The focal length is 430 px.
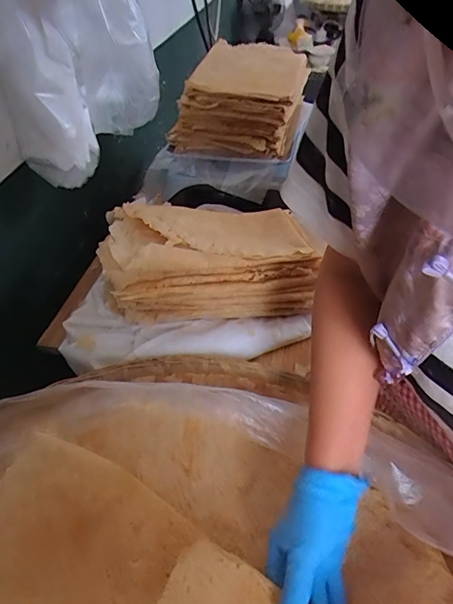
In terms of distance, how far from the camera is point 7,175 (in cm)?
64.1

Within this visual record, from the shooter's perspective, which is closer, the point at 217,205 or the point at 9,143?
the point at 9,143

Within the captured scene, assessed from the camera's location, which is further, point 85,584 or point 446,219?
point 85,584

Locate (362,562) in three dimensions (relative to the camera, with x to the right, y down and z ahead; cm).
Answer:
(13.3, 25.6, 42.2)

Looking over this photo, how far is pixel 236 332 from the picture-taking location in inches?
24.00

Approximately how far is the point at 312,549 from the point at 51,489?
0.257 m

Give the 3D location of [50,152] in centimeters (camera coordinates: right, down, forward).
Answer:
(-24.4, -20.7, 59.3)

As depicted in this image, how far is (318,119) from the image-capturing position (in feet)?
1.102

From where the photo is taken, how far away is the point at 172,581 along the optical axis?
1.257 feet

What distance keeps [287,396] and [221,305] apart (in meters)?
0.152

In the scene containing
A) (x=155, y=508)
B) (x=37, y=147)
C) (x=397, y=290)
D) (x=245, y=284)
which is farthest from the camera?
(x=37, y=147)

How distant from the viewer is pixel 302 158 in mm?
371

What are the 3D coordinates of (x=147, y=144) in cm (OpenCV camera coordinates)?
(-22.5, -45.2, 123.1)

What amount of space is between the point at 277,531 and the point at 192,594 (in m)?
0.091

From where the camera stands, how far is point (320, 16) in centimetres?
231.4

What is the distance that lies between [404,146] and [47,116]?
54.1 cm

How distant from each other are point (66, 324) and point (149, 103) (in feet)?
1.153

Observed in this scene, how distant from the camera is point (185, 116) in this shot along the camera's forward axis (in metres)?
0.763

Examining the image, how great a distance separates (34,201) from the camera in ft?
2.384

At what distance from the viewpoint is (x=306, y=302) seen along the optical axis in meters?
0.615

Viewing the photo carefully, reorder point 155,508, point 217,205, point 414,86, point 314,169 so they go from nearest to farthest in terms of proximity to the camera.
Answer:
point 414,86, point 314,169, point 155,508, point 217,205

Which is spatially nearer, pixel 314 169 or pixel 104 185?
pixel 314 169

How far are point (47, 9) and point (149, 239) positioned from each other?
1.022ft
